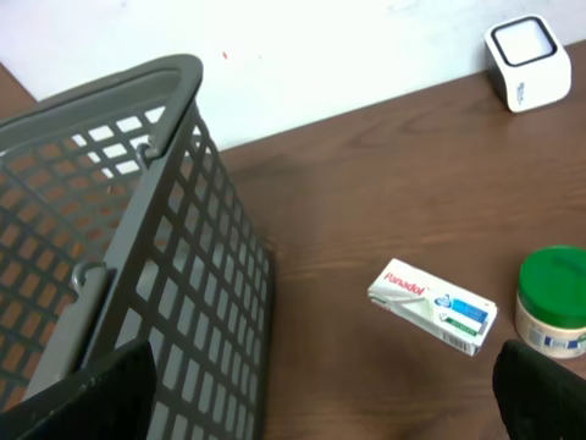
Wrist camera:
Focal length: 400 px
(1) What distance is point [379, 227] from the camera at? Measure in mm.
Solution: Roughly 509 millimeters.
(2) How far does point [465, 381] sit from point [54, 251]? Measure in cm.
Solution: Roughly 46.2 centimeters.
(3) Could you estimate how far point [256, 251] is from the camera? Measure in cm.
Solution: Roughly 44.3 centimeters.
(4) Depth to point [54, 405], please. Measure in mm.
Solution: Roughly 67 millimeters.
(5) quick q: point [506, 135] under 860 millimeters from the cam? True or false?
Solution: True.
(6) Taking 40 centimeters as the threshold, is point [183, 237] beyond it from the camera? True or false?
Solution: False.
